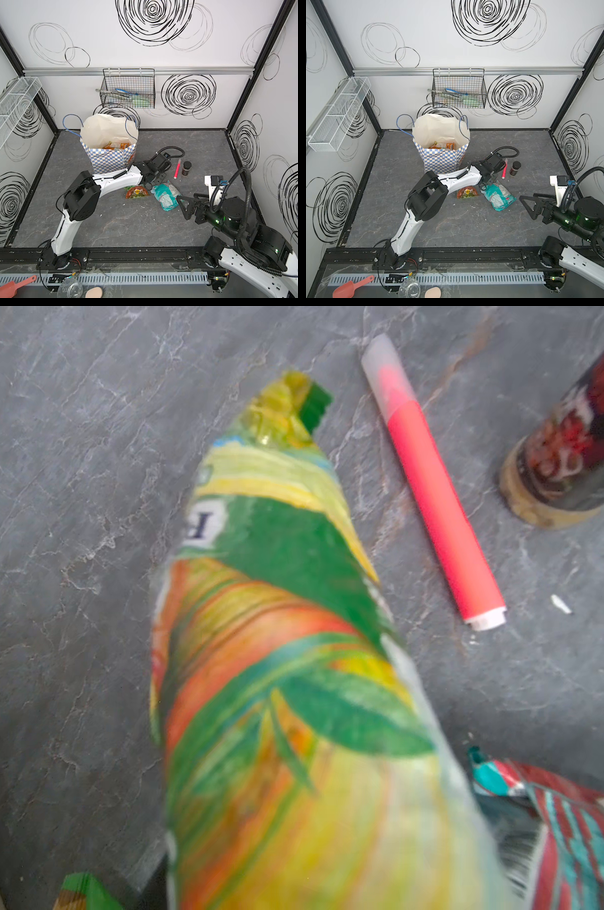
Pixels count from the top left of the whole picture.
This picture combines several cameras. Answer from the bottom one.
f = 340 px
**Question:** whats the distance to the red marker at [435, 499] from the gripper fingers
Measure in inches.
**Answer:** about 5.1 in

